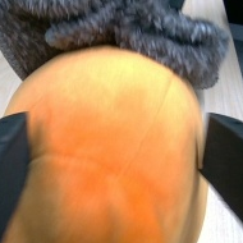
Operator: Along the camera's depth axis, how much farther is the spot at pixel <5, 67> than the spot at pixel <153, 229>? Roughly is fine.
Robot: Roughly 18 cm.
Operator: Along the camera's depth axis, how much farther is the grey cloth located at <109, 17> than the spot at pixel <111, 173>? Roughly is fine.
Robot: Roughly 4 cm.
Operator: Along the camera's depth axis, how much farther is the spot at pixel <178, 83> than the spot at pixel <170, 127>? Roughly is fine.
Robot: Roughly 3 cm.
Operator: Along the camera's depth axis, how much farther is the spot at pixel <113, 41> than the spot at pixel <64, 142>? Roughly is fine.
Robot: Roughly 4 cm.
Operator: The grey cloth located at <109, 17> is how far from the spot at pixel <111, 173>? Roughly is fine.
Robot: Roughly 7 cm.
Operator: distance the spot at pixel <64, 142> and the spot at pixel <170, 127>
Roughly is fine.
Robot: Roughly 3 cm.
